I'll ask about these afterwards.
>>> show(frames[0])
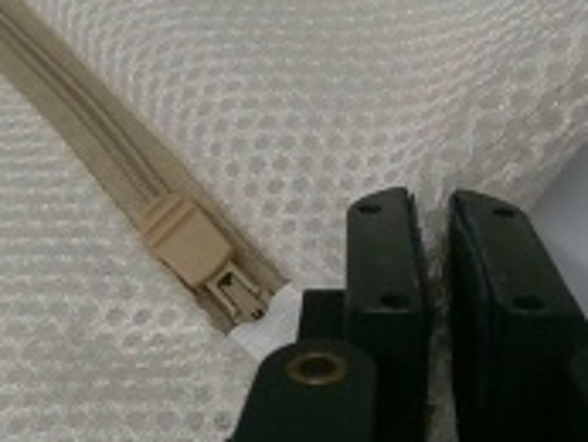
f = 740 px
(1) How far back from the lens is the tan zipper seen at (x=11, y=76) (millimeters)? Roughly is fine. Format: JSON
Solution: {"value_mm": 169}
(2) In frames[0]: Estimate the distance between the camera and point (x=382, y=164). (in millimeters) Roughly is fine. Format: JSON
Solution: {"value_mm": 116}
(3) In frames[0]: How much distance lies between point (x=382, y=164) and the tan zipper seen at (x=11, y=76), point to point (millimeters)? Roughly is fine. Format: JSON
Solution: {"value_mm": 95}
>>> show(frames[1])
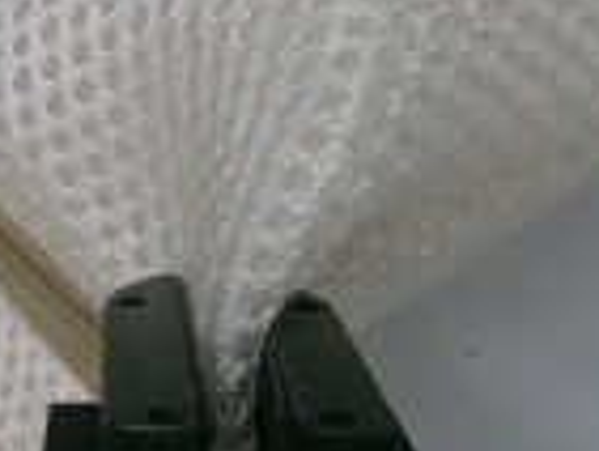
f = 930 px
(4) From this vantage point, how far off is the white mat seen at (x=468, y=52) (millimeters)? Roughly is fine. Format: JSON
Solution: {"value_mm": 103}
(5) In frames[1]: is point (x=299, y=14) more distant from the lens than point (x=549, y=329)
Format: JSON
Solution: {"value": false}
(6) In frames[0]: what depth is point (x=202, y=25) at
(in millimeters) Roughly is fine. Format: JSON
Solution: {"value_mm": 150}
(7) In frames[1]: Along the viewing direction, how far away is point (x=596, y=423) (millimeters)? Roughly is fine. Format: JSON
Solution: {"value_mm": 172}
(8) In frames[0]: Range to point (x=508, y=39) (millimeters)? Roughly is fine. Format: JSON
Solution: {"value_mm": 116}
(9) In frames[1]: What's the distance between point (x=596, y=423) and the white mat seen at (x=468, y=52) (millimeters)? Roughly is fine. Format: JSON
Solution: {"value_mm": 93}
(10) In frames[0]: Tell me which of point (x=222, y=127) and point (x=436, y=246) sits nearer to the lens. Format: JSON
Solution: {"value": "point (x=436, y=246)"}
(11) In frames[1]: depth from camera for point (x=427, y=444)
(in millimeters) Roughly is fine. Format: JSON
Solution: {"value_mm": 172}
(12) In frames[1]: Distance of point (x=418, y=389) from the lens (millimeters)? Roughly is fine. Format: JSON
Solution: {"value_mm": 177}
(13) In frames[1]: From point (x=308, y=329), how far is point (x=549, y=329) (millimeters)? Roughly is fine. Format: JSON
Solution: {"value_mm": 100}
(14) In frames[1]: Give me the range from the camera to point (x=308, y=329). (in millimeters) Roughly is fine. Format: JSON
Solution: {"value_mm": 93}
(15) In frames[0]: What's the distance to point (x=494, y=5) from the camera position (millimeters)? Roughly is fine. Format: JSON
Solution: {"value_mm": 129}
